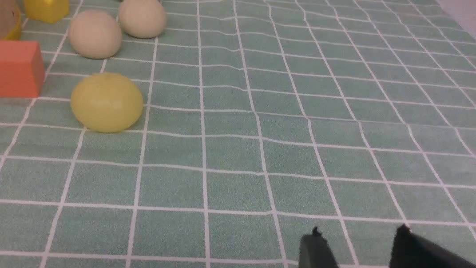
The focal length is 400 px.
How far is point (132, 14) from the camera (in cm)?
43.5
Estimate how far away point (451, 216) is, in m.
0.29
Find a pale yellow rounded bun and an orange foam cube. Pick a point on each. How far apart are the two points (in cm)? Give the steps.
Pale yellow rounded bun: at (107, 103), depth ≈ 30.5 cm
Orange foam cube: at (15, 68), depth ≈ 32.9 cm
Difference in the image plane ≈ 8.6 cm
Depth difference = 32.9 - 30.5 = 2.4 cm
Straight-line distance = √(difference in the image plane² + depth difference²) = √(8.6² + 2.4²) = 8.9 cm
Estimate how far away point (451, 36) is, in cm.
51.9
